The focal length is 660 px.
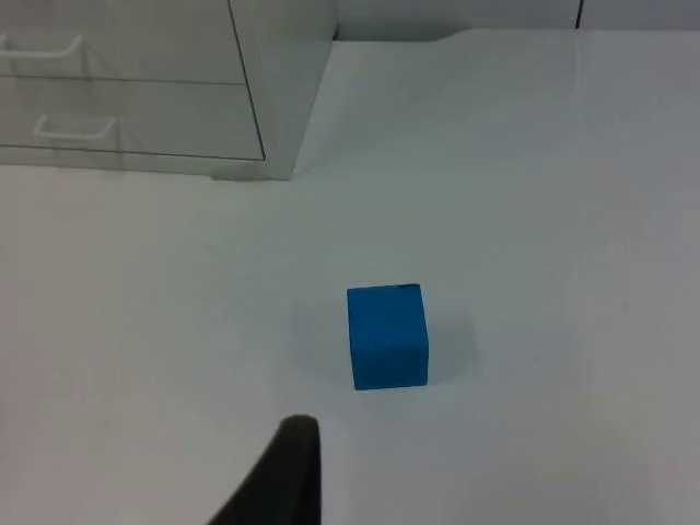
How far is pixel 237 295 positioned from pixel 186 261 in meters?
0.06

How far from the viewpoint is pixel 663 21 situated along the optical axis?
68.7 cm

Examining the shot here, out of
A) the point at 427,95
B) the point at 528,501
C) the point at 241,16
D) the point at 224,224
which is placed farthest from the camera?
the point at 427,95

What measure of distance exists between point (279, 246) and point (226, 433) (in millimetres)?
164

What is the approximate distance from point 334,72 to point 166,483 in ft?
1.47

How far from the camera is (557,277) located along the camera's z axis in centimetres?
49.3

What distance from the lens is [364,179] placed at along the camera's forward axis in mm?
576

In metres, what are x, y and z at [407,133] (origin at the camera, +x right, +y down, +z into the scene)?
(0.054, -0.136, 0.613)

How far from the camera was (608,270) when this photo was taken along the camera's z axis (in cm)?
49.4

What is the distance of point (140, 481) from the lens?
1.350ft

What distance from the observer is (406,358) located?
41.7 cm

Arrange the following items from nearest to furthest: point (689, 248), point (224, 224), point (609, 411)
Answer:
point (609, 411) < point (689, 248) < point (224, 224)

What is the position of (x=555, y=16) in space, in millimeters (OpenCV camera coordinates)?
(215, -276, 700)

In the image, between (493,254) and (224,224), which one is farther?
(224,224)

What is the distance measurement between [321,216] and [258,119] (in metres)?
0.09

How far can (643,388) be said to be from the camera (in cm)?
43.0

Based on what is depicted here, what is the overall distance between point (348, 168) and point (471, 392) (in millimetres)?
242

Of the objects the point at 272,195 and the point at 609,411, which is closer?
the point at 609,411

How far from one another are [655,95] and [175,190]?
0.45 metres

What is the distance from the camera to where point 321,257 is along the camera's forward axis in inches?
20.51

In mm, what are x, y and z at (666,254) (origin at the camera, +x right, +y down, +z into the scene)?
(236, -21, 500)

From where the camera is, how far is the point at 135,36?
0.49 metres

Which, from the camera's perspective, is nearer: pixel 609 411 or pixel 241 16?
pixel 609 411
